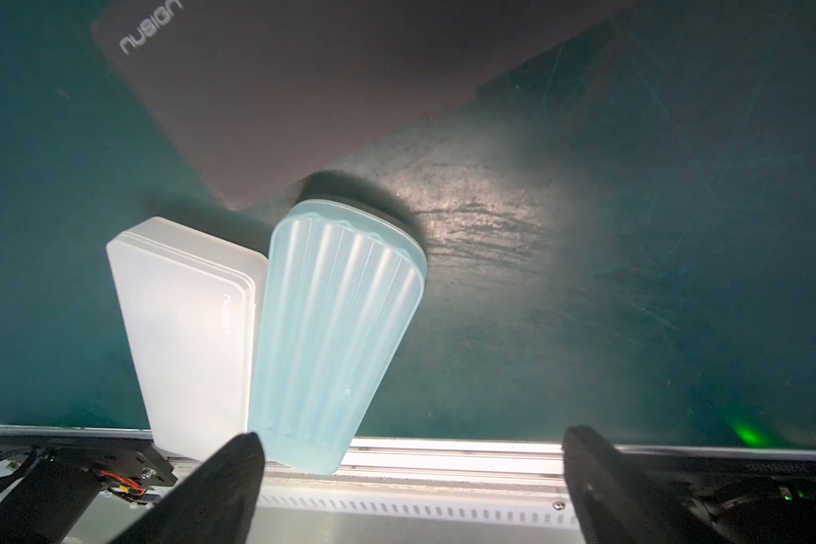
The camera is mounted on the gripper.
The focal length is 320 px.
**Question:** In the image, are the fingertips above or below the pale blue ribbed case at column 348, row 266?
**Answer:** below

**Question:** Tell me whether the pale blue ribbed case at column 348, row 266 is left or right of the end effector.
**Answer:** left

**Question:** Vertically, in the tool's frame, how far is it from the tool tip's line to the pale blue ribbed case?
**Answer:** up: 2.4 cm

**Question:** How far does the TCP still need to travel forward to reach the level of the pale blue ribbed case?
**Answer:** 7.3 cm

